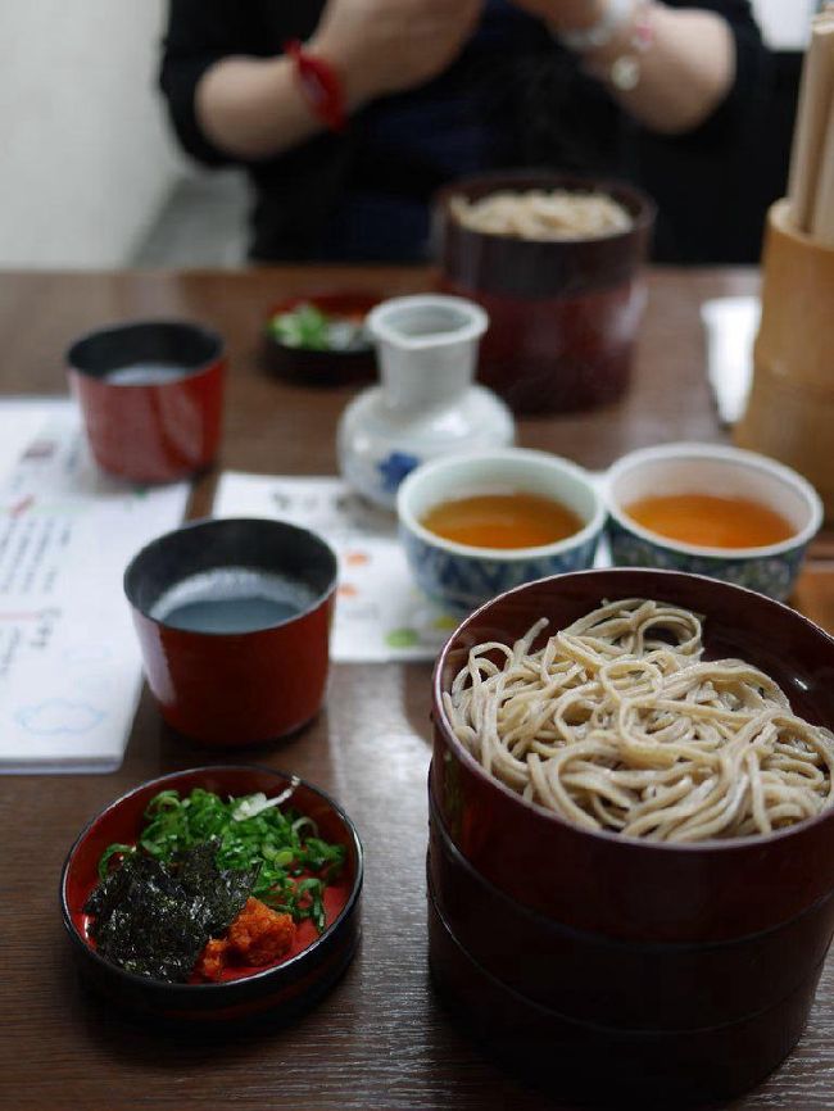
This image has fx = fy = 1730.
Operator: Does a 40 mm opening suffice to grasp the red lacquer bowl at (x=238, y=985) across its width?
Robot: No
Operator: Which is the more distant of the blue and white patterned bowl at (x=721, y=483) and the chopped green onion at (x=245, y=844)?
Robot: The blue and white patterned bowl
Operator: Give me a length estimate for the blue and white patterned bowl at (x=721, y=483). No need to be exact.
Robot: Approximately 93 mm
Operator: How far away from the viewer does the red lacquer bowl at (x=238, y=985) sit? No need to be exact.
Robot: Approximately 564 mm
